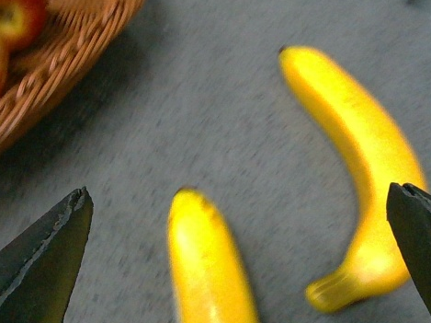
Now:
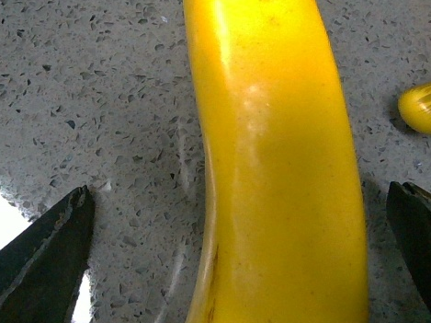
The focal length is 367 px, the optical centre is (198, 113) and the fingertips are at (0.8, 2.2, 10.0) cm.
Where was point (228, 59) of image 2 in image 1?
[189, 290]
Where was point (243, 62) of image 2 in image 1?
[196, 292]
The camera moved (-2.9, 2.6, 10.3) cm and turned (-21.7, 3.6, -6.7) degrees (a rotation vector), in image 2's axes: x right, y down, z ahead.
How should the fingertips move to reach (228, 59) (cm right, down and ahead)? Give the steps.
Same point in image 1: (189, 290)
Lens distortion: small
Corrected for the turn = (189, 290) rotated by (21.7, -3.6, 6.7) degrees = (157, 136)
Disparity in y = 136 - 59 = 77 px
Pixels from centre = 136 - 113 = 23 px
Depth = (focal length * move down - pixels from centre * move ahead) / disparity = (367 * 2.6 - 23 * 10.3) / 77 = (954.2 - 236.9) / 77 = 717.3 / 77 = 9.3 cm
Right of the camera = (x - centre x) * depth / focal length = (228 - 198) * 9.3 / 367 = 0.8 cm
Down from the camera = (y - centre y) * depth / focal length = (59 - 113) * 9.3 / 367 = -1.4 cm
From the fingertips = (right, down, depth) - fingertips = (0.8, -1.4, 9.3) - (0.8, 2.2, 10.0) = (0.0, -3.6, -0.7) cm
Would the fingertips close on that exact spot? no
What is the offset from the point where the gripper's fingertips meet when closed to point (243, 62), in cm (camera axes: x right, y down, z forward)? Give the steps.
Same point in image 1: (196, 292)
Lens distortion: small
Corrected for the turn = (196, 292) rotated by (21.7, -3.6, 6.7) degrees = (163, 139)
Disparity in x = 163 - 243 = -80 px
Pixels from centre = 163 - 198 = -35 px
Depth = (focal length * move right - pixels from centre * move ahead) / disparity = (367 * (-2.9) - (-35) * 10.3) / (-80) = (-1064.3 - (-360.5)) / (-80) = -703.8 / (-80) = 8.8 cm
Right of the camera = (x - centre x) * depth / focal length = (243 - 198) * 8.8 / 367 = 1.1 cm
Down from the camera = (y - centre y) * depth / focal length = (62 - 113) * 8.8 / 367 = -1.2 cm
From the fingertips = (right, down, depth) - fingertips = (1.1, -1.2, 8.8) - (0.8, 2.2, 10.0) = (0.3, -3.4, -1.2) cm
Would the fingertips close on that exact spot? no
